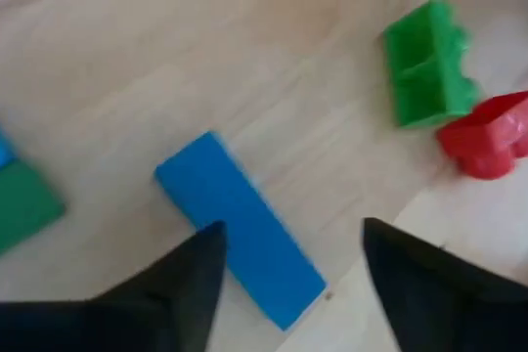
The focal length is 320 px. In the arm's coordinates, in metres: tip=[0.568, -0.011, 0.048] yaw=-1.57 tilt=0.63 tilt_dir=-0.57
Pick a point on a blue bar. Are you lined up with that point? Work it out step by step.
Blue bar: pixel (239, 228)
Spot straight below the gripper: (263, 230)
Offset right in the image ≈ -0.010 m
Offset up in the image ≈ 0.001 m
Image right, in the arm's axes = (cos(yaw), sin(yaw)) = (cos(-1.57), sin(-1.57)) = (0.001, -1.000)
Image up, in the arm's axes = (-sin(yaw), cos(yaw)) = (1.000, 0.001)
Move = offset right * image right + offset up * image up = -0.010 * (0.001, -1.000) + 0.001 * (1.000, 0.001) = (0.001, 0.010) m
Goal = tip + move = (0.568, -0.011) + (0.001, 0.010) = (0.569, -0.001) m
Length of the move = sqrt(0.001^2 + 0.010^2) = 0.010 m
Lined up (within 0.02 m)? 0.010 < 0.02, so yes
